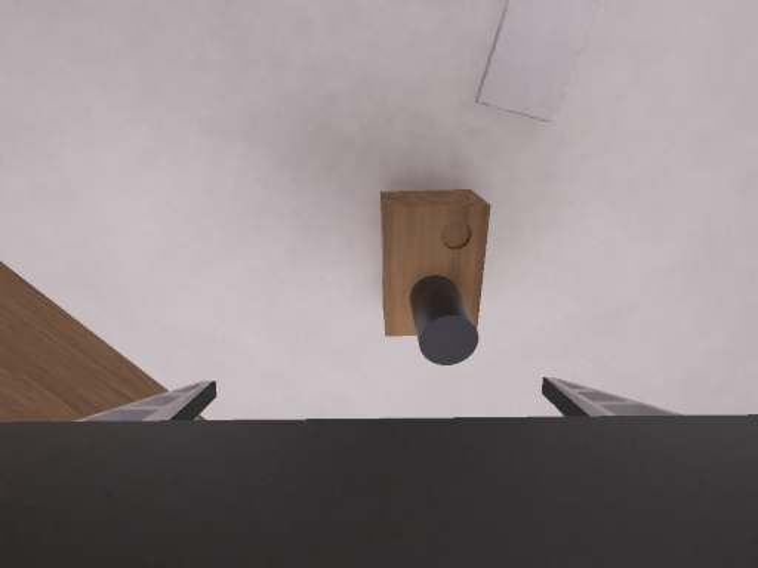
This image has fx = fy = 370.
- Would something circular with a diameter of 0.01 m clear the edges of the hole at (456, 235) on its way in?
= yes
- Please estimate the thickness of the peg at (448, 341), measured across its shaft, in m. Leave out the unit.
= 0.03
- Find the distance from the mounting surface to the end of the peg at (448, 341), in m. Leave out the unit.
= 0.05
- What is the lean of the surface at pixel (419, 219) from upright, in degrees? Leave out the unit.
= 90
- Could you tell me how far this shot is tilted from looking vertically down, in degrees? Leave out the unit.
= 25
